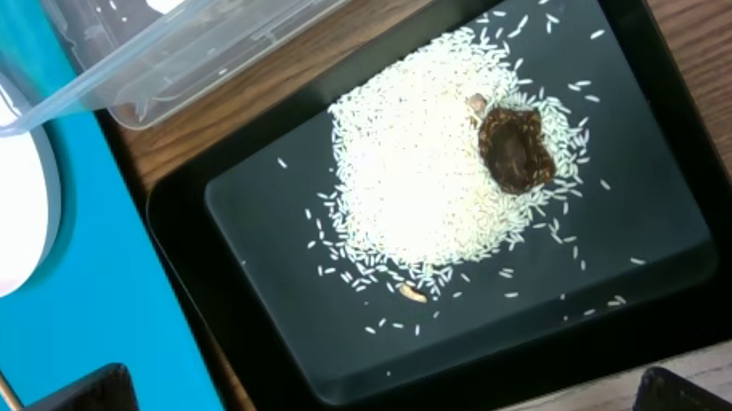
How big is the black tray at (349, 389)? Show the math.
Actual span ≈ 27.8 cm
Edge pixels: (218, 340), (693, 109)
Apparent span = √((693 - 218)² + (340 - 109)²) = 528 px
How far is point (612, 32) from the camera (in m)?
0.239
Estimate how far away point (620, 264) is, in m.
0.263
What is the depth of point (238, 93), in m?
0.306
